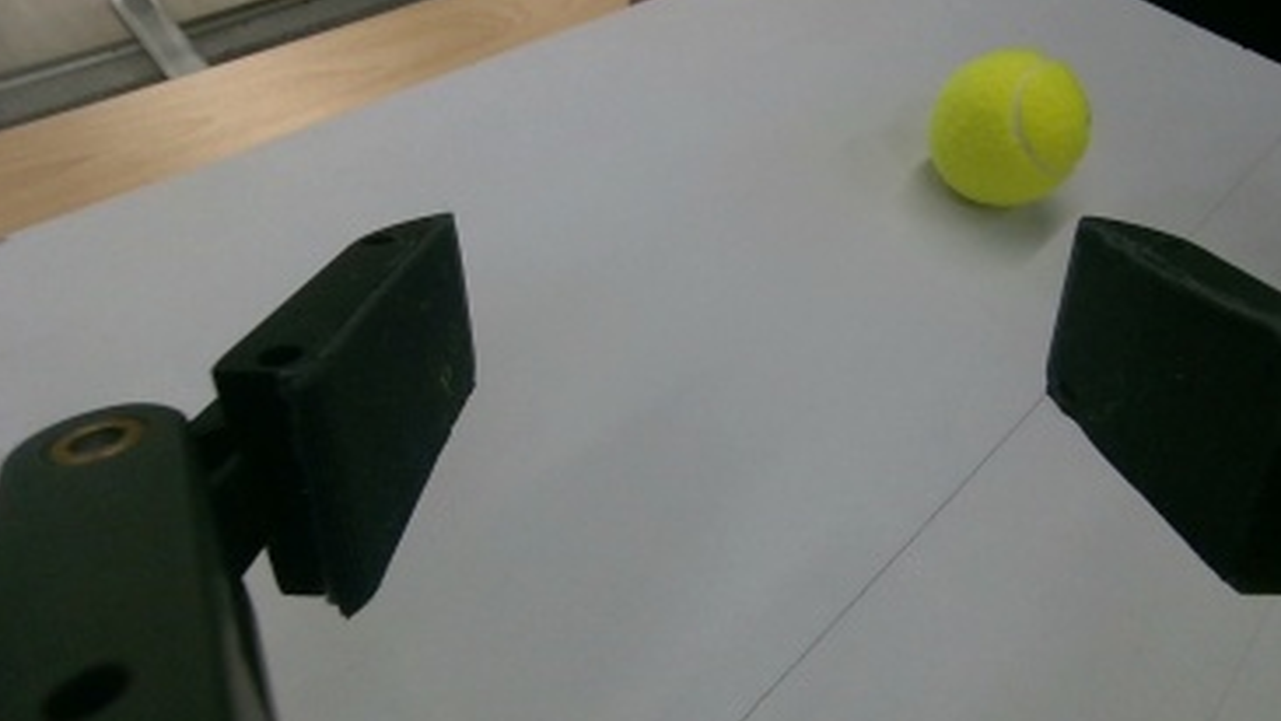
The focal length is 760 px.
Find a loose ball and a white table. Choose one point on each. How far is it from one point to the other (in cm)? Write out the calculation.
Loose ball: pixel (1013, 124), depth ≈ 30.5 cm
White table: pixel (673, 341), depth ≈ 27.9 cm
Gap in the image plane ≈ 16.1 cm
Depth gap = 30.5 - 27.9 = 2.6 cm
Straight-line distance = √(gap in the image plane² + depth gap²) = √(16.1² + 2.6²) = 16.3 cm
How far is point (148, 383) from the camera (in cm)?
24.5
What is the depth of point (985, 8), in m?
0.474
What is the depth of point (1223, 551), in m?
0.076
